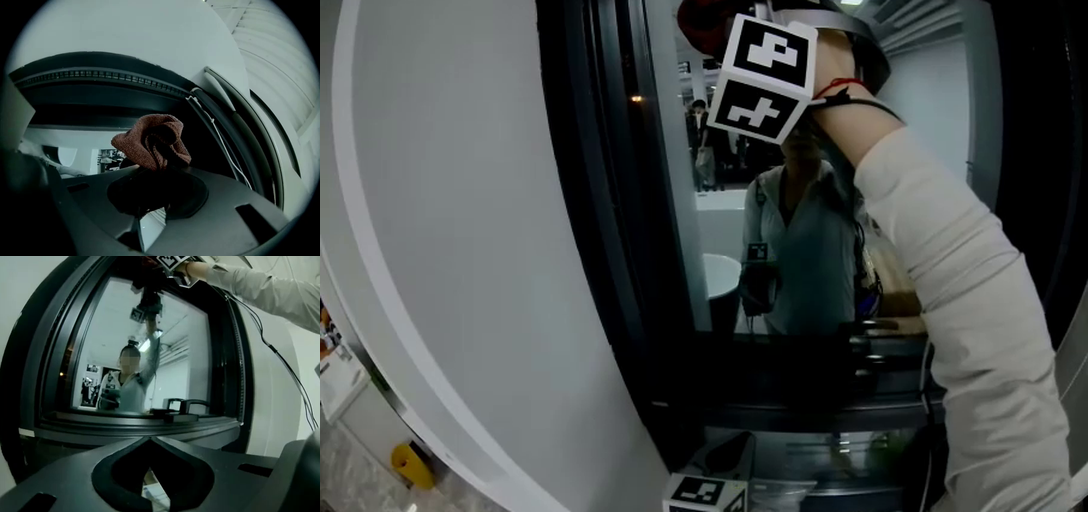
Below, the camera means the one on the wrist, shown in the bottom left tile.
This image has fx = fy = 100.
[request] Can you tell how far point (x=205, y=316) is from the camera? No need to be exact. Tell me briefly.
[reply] Point (x=205, y=316) sits 65 cm from the camera.
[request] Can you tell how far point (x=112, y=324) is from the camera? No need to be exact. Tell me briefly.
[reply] Point (x=112, y=324) sits 213 cm from the camera.
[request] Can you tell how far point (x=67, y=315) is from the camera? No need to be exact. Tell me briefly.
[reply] Point (x=67, y=315) sits 13 cm from the camera.
